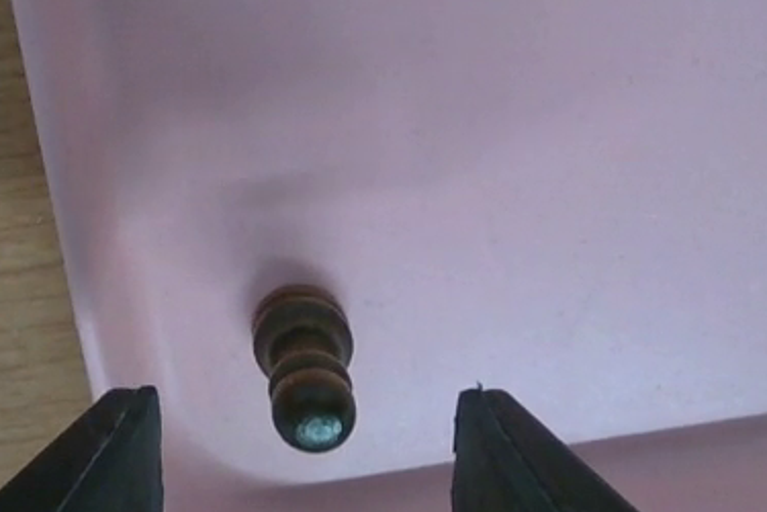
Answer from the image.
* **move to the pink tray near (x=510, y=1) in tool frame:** 3cm right; 4cm up; 4cm forward
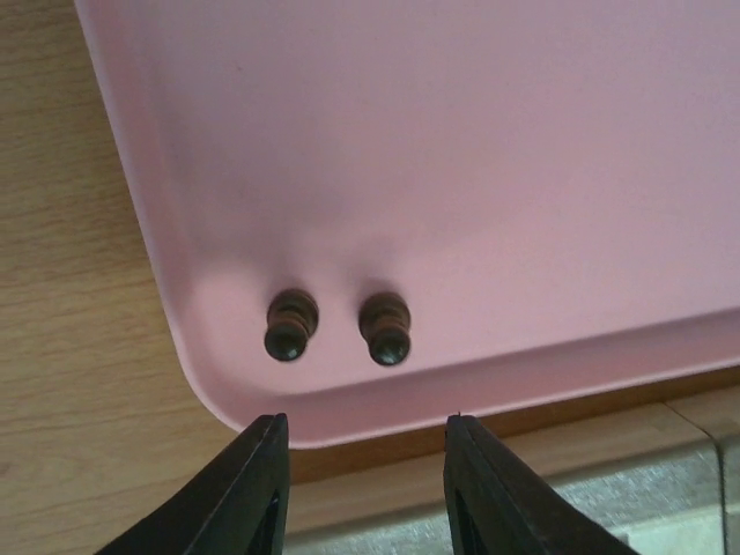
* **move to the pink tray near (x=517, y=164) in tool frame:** 4cm right; 5cm up; 6cm forward
